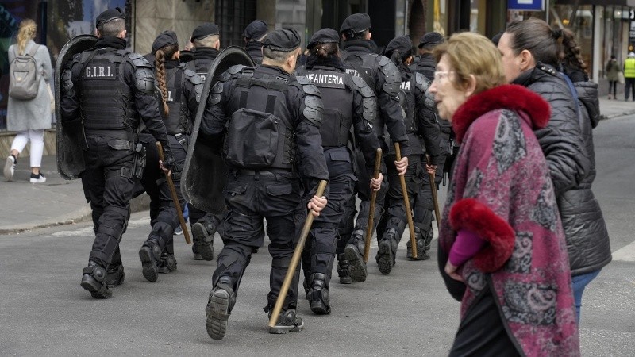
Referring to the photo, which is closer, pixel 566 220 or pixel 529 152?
pixel 529 152

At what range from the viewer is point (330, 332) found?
6957 millimetres

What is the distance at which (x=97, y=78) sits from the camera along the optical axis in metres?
7.91

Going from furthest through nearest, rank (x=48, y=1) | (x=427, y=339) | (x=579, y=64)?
(x=48, y=1) > (x=427, y=339) > (x=579, y=64)

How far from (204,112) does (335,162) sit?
124 cm

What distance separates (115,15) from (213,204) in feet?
5.11

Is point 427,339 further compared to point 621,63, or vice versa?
point 621,63

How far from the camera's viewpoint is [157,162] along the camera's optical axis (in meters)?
8.81

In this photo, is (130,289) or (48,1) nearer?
(130,289)

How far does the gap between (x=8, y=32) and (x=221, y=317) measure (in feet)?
33.6

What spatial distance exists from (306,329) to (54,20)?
10349mm

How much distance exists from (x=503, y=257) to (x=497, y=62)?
66cm

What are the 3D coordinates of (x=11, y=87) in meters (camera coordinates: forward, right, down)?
(13.77, -3.50, -1.04)

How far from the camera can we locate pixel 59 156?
8094 millimetres

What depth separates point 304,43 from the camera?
866 inches

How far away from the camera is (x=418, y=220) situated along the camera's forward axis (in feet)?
32.6

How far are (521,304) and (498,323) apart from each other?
0.11 meters

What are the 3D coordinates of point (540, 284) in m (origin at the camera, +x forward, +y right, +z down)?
(3.77, 0.70, 0.33)

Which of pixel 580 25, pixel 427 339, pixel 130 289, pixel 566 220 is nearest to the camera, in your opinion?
pixel 566 220

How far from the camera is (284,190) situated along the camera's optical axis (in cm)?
669

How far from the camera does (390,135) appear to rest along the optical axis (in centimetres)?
876

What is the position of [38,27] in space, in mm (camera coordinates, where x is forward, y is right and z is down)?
(16047, -3716, -2014)

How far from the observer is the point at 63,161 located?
8.12 metres
